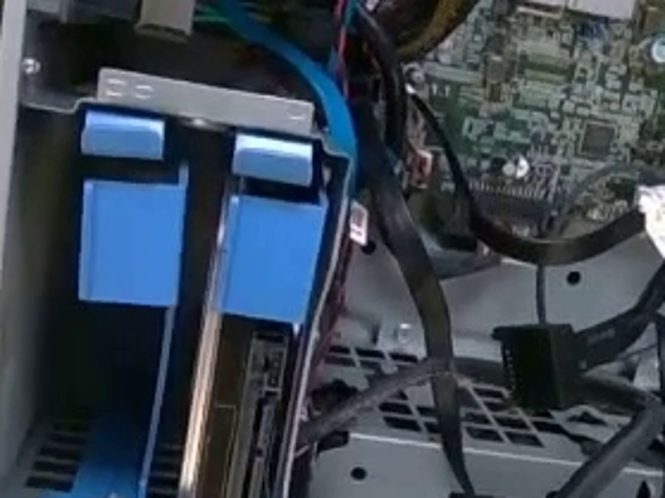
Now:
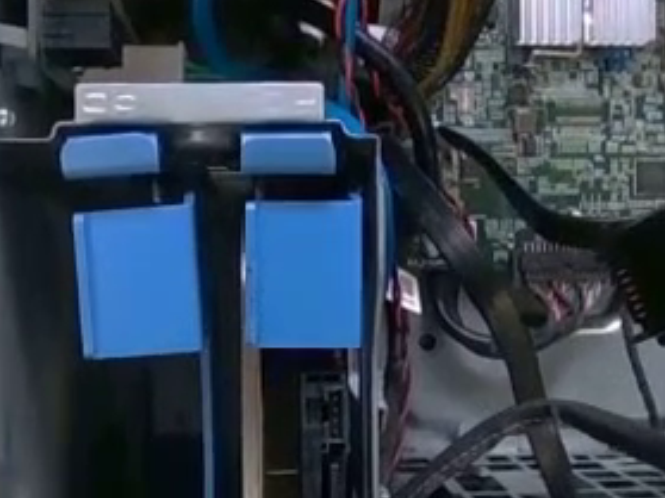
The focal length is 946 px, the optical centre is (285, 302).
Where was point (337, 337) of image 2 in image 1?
[287, 313]
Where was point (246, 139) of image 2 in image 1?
[241, 143]
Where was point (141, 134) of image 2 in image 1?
[151, 122]
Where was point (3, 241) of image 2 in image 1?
[21, 189]
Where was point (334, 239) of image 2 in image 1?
[299, 238]
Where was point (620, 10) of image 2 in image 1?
out of view
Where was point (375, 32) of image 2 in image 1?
out of view
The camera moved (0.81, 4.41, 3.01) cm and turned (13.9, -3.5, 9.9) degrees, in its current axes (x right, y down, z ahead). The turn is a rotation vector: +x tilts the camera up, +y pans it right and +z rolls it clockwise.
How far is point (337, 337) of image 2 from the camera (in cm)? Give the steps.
Same point in image 1: (287, 313)
Lens distortion: small
With the camera's turn undone = (287, 313) rotated by (-13.9, 3.5, -9.9) degrees = (368, 541)
Disparity in y = 541 - 337 = 204 px
Pixels from centre = 541 - 302 = 239 px
Depth = (focal length × move down - pixels from centre × move ahead) / disparity = (946 × 4.41 - 239 × 3.01) / 204 = (4171.86 - 719.39) / 204 = 3452.47 / 204 = 16.9 cm
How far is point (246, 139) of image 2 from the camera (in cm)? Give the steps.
Same point in image 1: (241, 143)
Lens distortion: small
With the camera's turn undone = (241, 143) rotated by (-13.9, 3.5, -9.9) degrees = (292, 378)
Disparity in y = 378 - 139 = 239 px
Pixels from centre = 378 - 302 = 76 px
Depth = (focal length × move down - pixels from centre × move ahead) / disparity = (946 × 4.41 - 76 × 3.01) / 239 = (4171.86 - 228.76) / 239 = 3943.1 / 239 = 16.5 cm
